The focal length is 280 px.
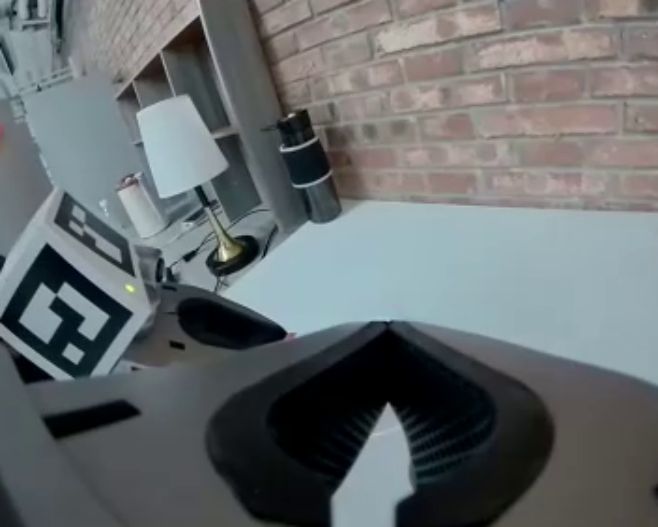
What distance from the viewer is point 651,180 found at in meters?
0.263

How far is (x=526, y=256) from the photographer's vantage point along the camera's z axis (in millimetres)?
362

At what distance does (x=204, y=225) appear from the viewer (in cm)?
93.0

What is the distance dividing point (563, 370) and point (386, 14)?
21.34 inches

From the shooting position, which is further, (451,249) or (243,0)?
(243,0)

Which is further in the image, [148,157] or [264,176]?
[264,176]

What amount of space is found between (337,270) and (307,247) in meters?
0.116

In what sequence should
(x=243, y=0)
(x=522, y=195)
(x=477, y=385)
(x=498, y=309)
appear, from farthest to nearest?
1. (x=243, y=0)
2. (x=522, y=195)
3. (x=498, y=309)
4. (x=477, y=385)

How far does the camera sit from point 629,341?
0.211m

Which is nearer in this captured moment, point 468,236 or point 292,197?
point 468,236

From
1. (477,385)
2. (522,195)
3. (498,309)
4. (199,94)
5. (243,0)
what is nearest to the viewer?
(477,385)

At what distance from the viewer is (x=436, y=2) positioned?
298mm

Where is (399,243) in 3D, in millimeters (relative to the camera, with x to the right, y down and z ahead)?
(125, -33, 501)

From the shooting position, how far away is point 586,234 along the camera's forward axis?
336mm

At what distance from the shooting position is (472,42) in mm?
311

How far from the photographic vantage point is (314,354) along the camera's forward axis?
9.3 centimetres

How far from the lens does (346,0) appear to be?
37.7 cm

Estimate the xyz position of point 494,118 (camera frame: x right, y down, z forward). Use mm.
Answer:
(272, -231, 373)

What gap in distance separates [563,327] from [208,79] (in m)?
0.984

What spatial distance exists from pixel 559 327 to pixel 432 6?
501mm

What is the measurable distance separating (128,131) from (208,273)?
931 mm

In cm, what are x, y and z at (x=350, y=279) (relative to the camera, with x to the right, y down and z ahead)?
(3.5, 2.7, 47.4)

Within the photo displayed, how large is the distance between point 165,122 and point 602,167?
79.1cm
